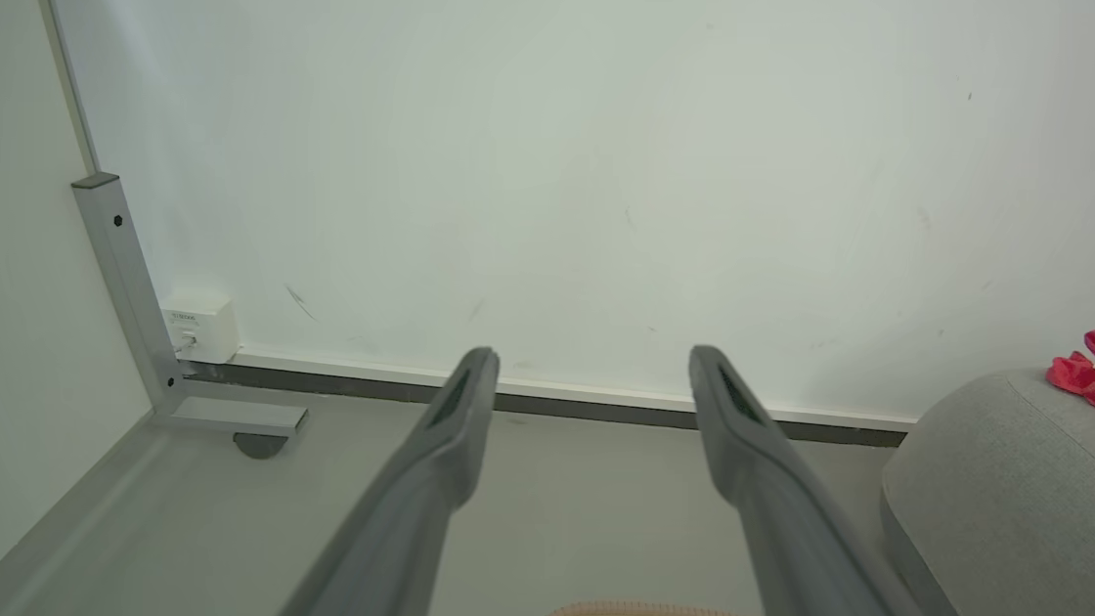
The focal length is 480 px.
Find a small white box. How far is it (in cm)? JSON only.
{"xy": [200, 320], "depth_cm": 66.8}
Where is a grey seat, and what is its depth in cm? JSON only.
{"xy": [1043, 504], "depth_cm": 44.0}
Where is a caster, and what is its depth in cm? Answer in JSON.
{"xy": [261, 447], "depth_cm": 65.4}
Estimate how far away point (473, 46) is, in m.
0.548
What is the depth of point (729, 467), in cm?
8.2
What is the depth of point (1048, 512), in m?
0.434
